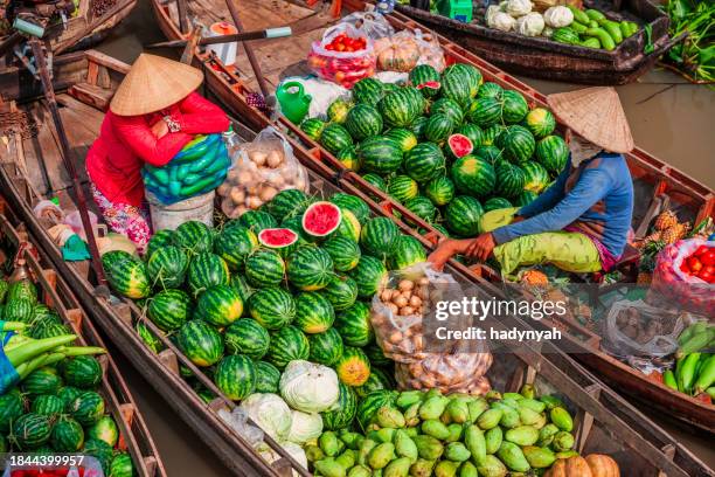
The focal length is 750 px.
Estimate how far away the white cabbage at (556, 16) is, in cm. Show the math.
Opposite edges: (543, 16), (574, 16)
True size ≈ 35.5 cm
Size in the image = 574 − 543 = 31 px
Depth = focal length × true size ÷ size in the image = 750 × 35.5 ÷ 31 = 858.9 cm
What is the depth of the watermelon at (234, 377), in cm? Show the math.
Opposite edges: (235, 354), (235, 401)
True size ≈ 26.6 cm
Size in the image = 401 − 354 = 47 px
Depth = focal length × true size ÷ size in the image = 750 × 26.6 ÷ 47 = 424.5 cm
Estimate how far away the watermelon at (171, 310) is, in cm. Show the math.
Opposite edges: (145, 311), (191, 311)
True size ≈ 27.6 cm
Size in the image = 191 − 145 = 46 px
Depth = focal length × true size ÷ size in the image = 750 × 27.6 ÷ 46 = 450.0 cm
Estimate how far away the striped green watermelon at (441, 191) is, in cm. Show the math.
Opposite edges: (451, 180), (431, 201)
True size ≈ 22.2 cm
Size in the image = √((451 − 431)² + (201 − 180)²) = 29 px
Depth = focal length × true size ÷ size in the image = 750 × 22.2 ÷ 29 = 574.1 cm
